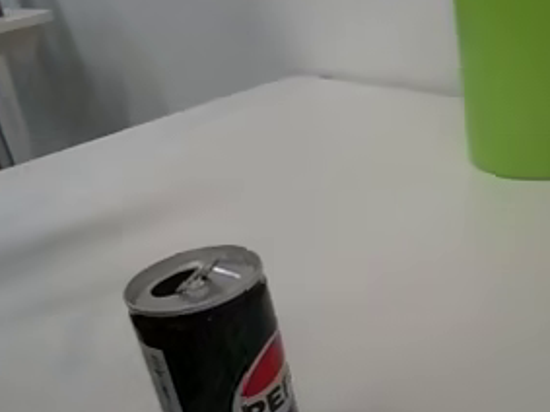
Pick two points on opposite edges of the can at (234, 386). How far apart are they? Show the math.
Actual size ≈ 4.9 cm
Edges: (162, 406), (288, 372)
Size in the image = √((288 − 162)² + (406 − 372)²) = 131 px
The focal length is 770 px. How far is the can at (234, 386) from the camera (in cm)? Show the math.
Distance = focal length × actual size / size in the image = 770 × 4.9 / 131 = 28.8 cm
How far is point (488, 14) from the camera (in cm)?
54.8
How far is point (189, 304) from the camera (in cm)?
26.6
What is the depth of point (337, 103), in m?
0.91
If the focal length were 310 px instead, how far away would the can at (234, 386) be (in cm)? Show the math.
Distance = focal length × actual size / size in the image = 310 × 4.9 / 131 = 11.6 cm
